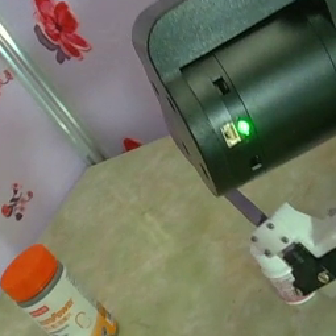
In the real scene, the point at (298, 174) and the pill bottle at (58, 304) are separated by 25.5cm, point to point.
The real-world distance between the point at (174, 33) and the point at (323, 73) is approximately 4.6cm.
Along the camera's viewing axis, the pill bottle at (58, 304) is 42.3cm out.
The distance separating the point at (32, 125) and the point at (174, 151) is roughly 26.9cm.
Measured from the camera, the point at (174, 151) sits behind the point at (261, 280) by 31.2cm.
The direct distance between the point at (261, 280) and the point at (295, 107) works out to 27.7cm.
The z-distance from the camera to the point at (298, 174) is 51.0cm.
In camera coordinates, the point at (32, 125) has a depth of 85.3cm.
